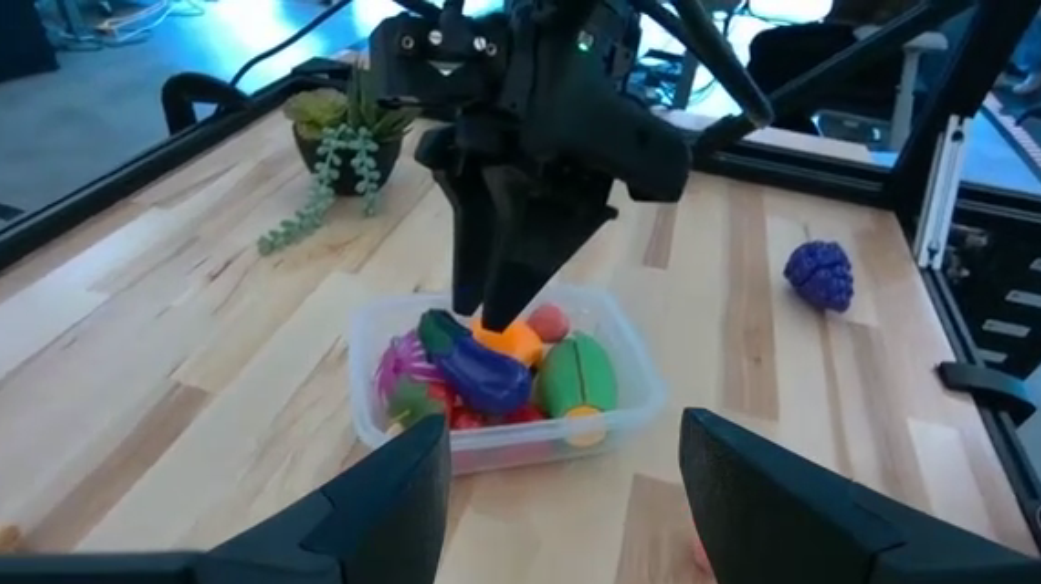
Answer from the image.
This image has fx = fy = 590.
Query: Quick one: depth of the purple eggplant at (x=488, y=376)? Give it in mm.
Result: 324 mm from the camera.
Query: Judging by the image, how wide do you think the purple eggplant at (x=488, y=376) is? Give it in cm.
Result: Close to 2.9 cm.
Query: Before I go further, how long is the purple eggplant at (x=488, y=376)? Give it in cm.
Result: It's 7.4 cm long.
